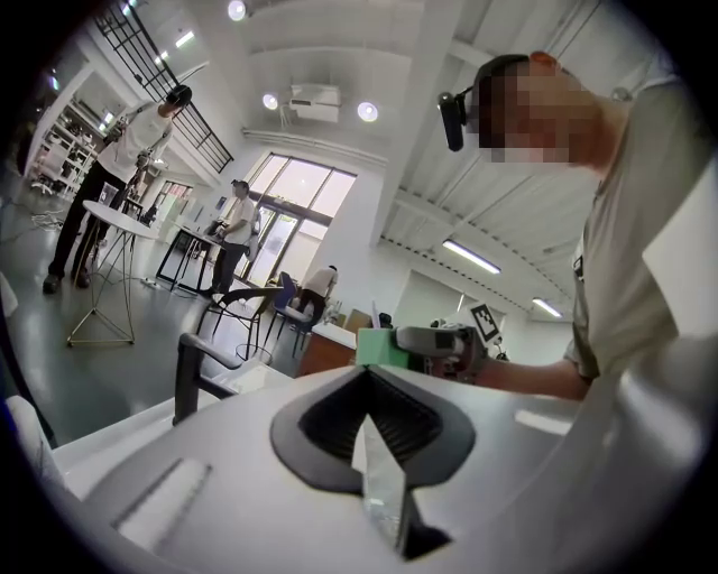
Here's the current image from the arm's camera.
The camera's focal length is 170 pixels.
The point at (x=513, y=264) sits 239 centimetres from the camera.
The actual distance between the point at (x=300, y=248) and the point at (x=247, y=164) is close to 349 centimetres.
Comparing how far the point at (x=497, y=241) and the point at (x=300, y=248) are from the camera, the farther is the point at (x=300, y=248).
